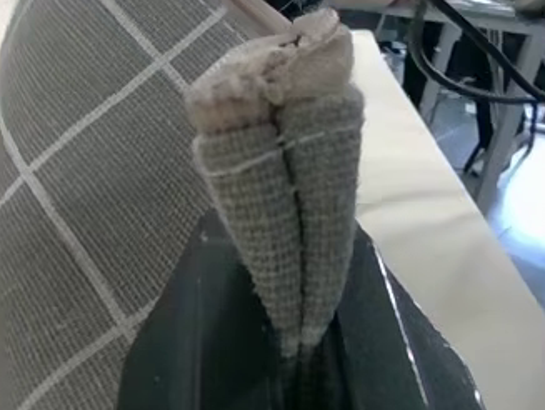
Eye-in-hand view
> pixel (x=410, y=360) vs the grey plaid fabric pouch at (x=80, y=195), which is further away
the grey plaid fabric pouch at (x=80, y=195)
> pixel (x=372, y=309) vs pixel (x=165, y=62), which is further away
pixel (x=165, y=62)
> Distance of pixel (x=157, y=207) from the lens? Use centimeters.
12.0 cm
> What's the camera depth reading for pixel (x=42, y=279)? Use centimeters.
12.9 cm
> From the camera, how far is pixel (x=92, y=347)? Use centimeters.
11.6 cm
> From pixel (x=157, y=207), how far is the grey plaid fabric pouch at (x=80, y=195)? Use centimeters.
2.0 cm
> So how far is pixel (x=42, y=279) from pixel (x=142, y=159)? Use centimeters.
3.2 cm
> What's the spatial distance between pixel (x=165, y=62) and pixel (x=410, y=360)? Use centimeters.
8.7 cm
